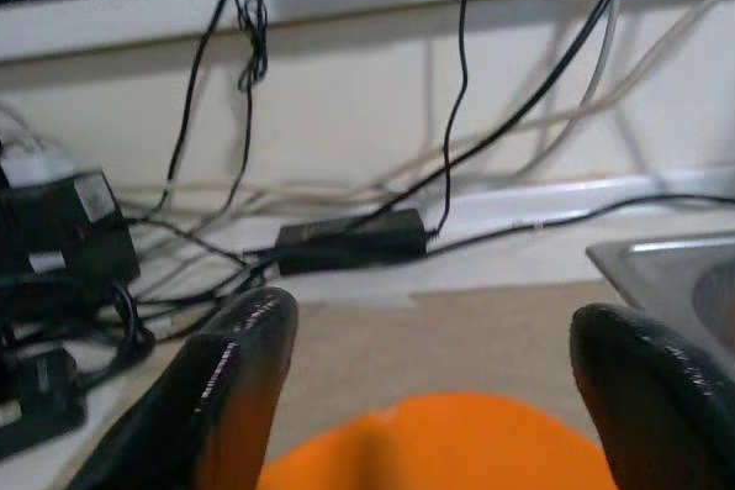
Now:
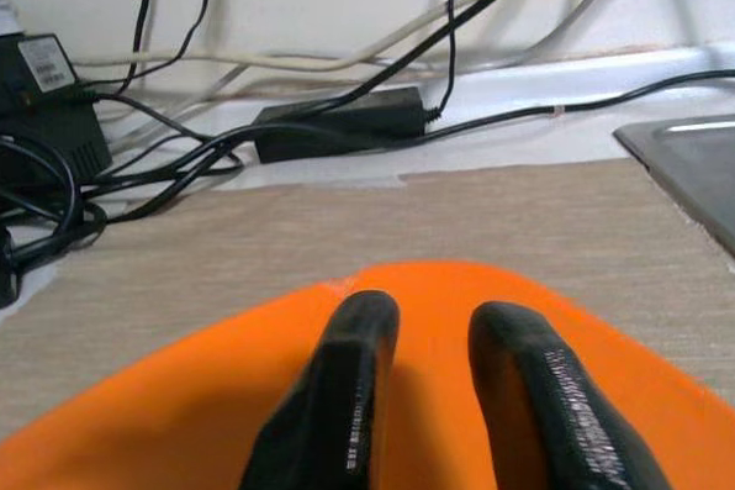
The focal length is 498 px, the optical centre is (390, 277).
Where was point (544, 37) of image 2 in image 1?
[523, 167]
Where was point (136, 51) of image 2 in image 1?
[169, 180]
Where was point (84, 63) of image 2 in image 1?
[122, 191]
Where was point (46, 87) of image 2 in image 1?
[93, 217]
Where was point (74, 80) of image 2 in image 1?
[115, 207]
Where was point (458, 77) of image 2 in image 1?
[452, 200]
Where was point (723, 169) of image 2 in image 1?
[677, 289]
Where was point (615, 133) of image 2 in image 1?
[588, 252]
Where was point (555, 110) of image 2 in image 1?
[535, 227]
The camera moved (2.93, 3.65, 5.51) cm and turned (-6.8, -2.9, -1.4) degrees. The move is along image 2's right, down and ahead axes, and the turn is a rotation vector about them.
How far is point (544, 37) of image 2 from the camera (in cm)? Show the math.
Match in image 1: (523, 167)
Lens distortion: small
Without the rotation = (523, 167) rotated by (6.8, 2.9, 1.4) degrees = (559, 105)
Disparity in y = 105 - 37 = 68 px
Pixels from centre = 105 - 277 = -172 px
Depth = (focal length · move down - pixels from centre · move ahead) / disparity = (498 · 3.65 - (-172) · 5.51) / 68 = (1817.7 - (-947.72)) / 68 = 2765.42 / 68 = 40.7 cm
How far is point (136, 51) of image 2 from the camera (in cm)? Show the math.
Match in image 1: (169, 180)
Lens distortion: small
Without the rotation = (169, 180) rotated by (6.8, 2.9, 1.4) degrees = (195, 114)
Disparity in y = 114 - 51 = 63 px
Pixels from centre = 114 - 277 = -163 px
Depth = (focal length · move down - pixels from centre · move ahead) / disparity = (498 · 3.65 - (-163) · 5.51) / 63 = (1817.7 - (-898.13)) / 63 = 2715.83 / 63 = 43.1 cm
